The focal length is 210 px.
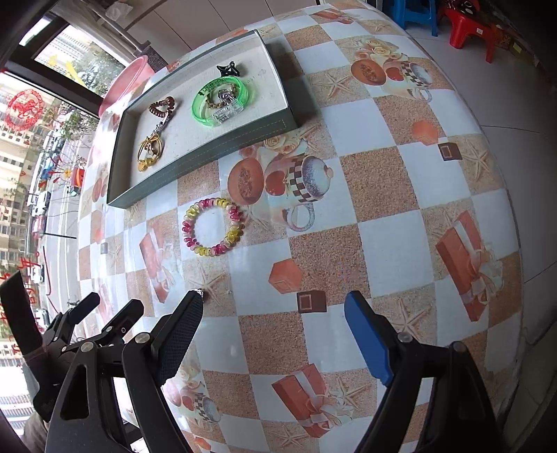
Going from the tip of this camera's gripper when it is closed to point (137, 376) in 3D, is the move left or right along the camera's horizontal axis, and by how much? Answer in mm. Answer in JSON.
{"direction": "left", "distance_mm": 46}

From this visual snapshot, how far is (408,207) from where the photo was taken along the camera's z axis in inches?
6.31

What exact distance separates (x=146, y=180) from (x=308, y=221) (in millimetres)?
198

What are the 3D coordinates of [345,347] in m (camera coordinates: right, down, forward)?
(0.064, 0.097, 0.164)

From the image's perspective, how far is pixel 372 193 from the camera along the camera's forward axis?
17.2 centimetres

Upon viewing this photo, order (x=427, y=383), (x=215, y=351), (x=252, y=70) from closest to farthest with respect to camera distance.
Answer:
1. (x=427, y=383)
2. (x=215, y=351)
3. (x=252, y=70)

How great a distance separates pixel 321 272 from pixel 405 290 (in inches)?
3.06

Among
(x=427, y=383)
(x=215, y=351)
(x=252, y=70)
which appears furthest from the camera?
(x=252, y=70)

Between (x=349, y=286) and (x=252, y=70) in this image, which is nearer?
(x=349, y=286)

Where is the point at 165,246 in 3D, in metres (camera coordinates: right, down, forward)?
(-0.131, 0.011, 0.240)

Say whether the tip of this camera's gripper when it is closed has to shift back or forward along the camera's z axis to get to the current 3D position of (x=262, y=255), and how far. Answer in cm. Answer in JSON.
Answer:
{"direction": "forward", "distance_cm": 6.9}

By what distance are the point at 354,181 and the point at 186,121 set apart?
9.35 inches

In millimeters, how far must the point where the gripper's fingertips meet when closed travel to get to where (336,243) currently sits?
79

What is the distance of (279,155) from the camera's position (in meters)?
0.205

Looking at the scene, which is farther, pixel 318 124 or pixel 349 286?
pixel 318 124

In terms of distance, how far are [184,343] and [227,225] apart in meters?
0.145

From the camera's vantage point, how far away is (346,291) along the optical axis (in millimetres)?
171

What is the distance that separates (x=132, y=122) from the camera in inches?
12.04

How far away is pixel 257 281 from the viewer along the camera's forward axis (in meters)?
0.197

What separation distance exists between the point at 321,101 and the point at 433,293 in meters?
0.223

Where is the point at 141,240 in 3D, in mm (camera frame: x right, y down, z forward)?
(-183, 3, 258)

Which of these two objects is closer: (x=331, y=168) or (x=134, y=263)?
(x=331, y=168)

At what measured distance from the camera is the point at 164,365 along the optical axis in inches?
2.47

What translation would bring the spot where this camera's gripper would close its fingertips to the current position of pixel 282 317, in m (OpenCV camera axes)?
(0.007, 0.036, 0.057)

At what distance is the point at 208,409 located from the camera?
0.647ft

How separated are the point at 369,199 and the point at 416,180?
0.171 feet

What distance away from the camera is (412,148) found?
0.529ft
